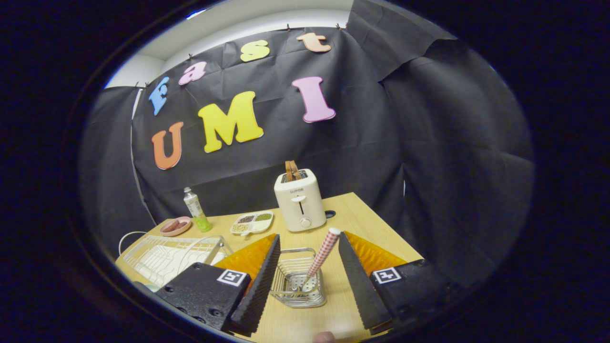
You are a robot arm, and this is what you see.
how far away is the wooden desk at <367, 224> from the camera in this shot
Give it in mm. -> 381
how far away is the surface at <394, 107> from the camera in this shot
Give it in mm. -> 644
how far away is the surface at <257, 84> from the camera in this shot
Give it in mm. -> 640
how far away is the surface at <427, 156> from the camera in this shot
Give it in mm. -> 529
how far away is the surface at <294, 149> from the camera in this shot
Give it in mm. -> 716
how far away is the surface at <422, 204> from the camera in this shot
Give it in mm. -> 609
